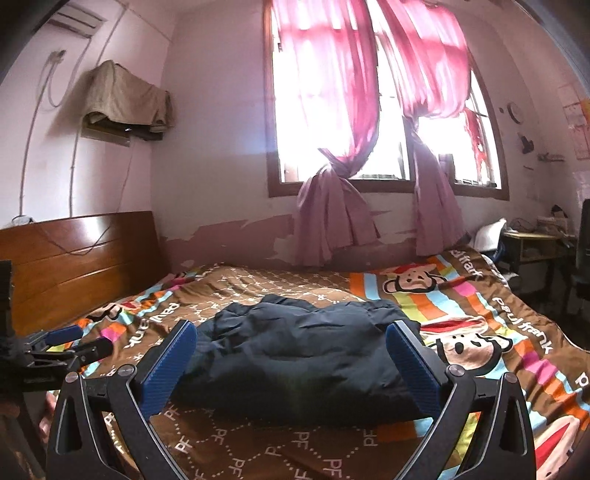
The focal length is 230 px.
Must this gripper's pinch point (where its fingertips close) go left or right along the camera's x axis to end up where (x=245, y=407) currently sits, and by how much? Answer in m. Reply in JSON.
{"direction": "left", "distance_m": 0.073}

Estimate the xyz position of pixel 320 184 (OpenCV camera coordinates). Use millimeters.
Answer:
(166, -402, 1224)

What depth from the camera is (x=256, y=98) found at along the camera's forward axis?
1196mm

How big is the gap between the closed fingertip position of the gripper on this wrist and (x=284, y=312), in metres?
0.315

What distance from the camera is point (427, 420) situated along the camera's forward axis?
0.775 feet

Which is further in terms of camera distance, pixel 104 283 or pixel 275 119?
pixel 275 119

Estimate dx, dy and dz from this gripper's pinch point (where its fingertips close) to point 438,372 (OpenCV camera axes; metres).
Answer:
(0.057, 0.009, -0.062)

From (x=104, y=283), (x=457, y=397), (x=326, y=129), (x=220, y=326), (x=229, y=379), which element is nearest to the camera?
(x=457, y=397)

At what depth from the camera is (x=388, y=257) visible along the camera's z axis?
1.282 m

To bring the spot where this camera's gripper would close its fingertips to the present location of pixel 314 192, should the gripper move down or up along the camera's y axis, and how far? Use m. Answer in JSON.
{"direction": "up", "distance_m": 0.391}

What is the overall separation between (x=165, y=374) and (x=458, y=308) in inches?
36.44

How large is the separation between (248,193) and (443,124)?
146.0cm

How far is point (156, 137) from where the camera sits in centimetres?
126.7

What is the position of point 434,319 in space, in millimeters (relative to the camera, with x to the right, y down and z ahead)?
(489, 215, 639)

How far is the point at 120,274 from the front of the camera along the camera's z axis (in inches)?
40.37

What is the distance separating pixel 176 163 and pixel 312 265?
3.788 feet

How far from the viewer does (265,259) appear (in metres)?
1.399

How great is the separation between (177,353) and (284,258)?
129.5 cm

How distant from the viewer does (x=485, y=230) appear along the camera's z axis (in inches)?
41.14

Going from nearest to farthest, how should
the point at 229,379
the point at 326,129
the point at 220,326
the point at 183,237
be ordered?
1. the point at 229,379
2. the point at 220,326
3. the point at 326,129
4. the point at 183,237

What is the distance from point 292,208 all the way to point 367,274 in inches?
22.54

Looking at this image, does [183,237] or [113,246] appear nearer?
[113,246]

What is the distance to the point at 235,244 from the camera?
1409 mm

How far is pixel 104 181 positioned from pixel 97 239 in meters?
0.357

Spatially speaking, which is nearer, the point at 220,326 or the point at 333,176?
the point at 220,326

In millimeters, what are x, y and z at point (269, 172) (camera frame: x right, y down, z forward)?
(-129, -498, 1296)

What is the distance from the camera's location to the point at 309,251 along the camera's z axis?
1.289 m
